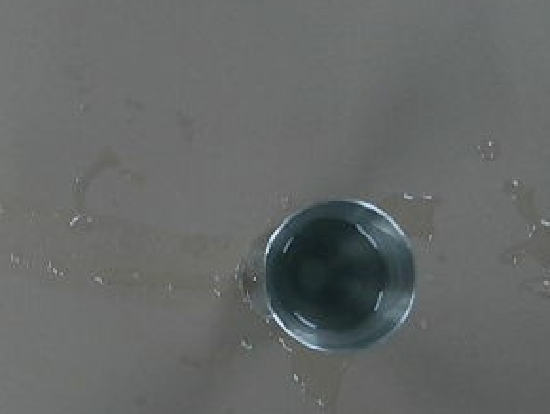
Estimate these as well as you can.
Distance, the surface at (304, 128) to the surface at (537, 6), in centimetres? Number only. 11.8
Distance, the surface at (313, 42) to the surface at (539, 209), in centimetres? Number only. 12.3
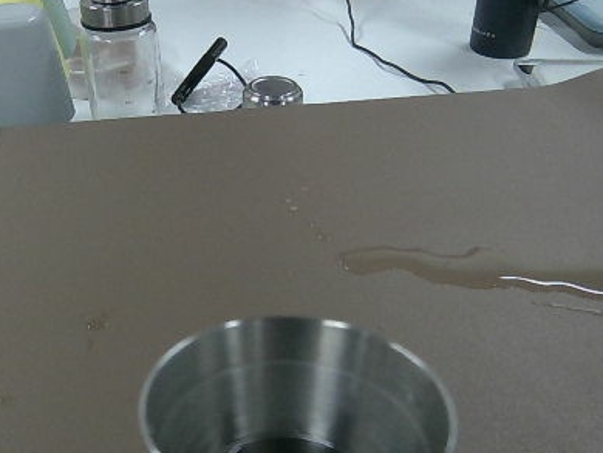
Distance, the surface at (280, 268) to the surface at (110, 206), in centimetres? Number only. 11.1
Distance, the surface at (265, 122) to the surface at (109, 255), in centimetres? Number only. 17.1
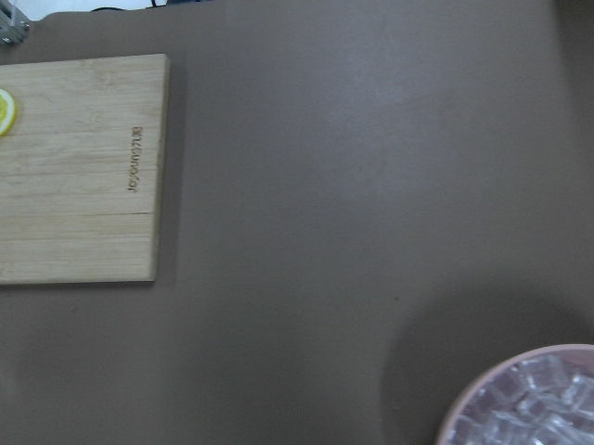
Distance, the surface at (335, 139) to the surface at (484, 190), in centimetres? Number only. 15.2
Distance, the surface at (574, 214) to the surface at (216, 66), in centimetres? Number only. 38.6
